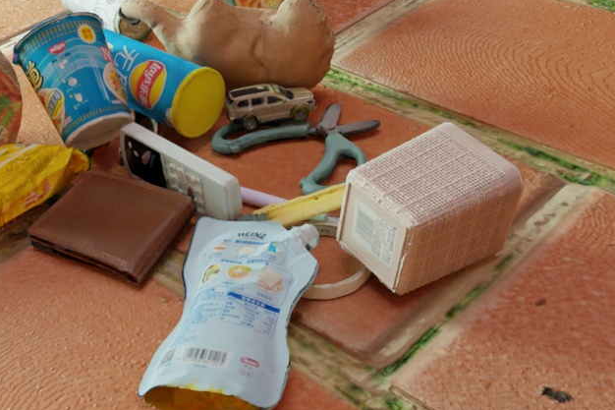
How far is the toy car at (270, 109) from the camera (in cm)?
90.1
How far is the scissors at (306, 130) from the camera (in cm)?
86.6
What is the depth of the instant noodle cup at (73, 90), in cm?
87.9
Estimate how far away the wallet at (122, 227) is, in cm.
79.6
